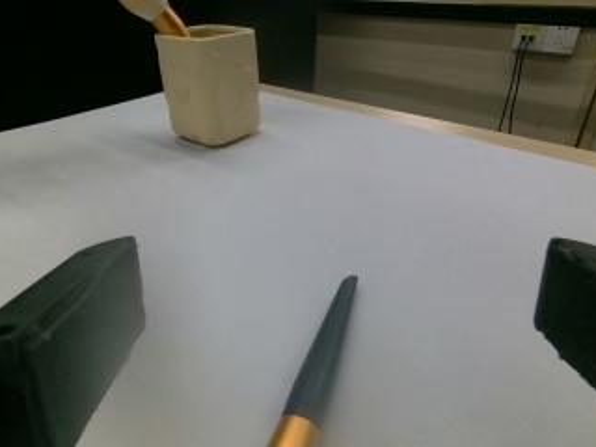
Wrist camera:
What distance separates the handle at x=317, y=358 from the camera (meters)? 0.183 m
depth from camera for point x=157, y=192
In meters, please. 0.348 m
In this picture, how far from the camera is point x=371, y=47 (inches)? 60.6 in
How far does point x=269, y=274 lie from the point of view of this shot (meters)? 0.251 m
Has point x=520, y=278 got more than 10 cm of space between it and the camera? yes
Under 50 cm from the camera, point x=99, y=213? yes
